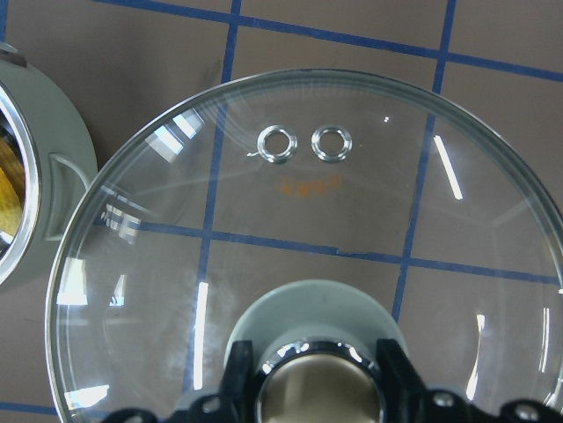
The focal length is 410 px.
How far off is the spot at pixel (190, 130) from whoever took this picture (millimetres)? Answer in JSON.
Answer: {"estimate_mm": 201}
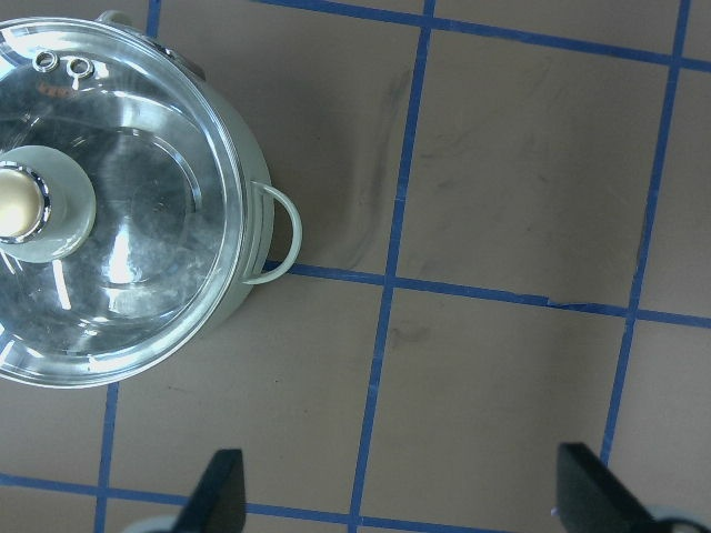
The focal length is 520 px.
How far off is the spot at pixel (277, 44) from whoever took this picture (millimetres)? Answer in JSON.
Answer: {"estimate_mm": 465}
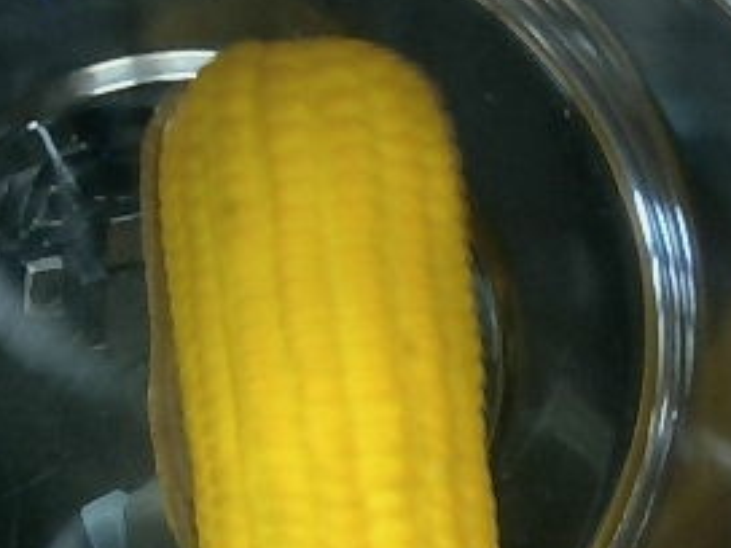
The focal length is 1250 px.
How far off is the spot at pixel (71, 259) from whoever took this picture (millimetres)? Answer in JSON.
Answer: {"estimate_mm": 257}
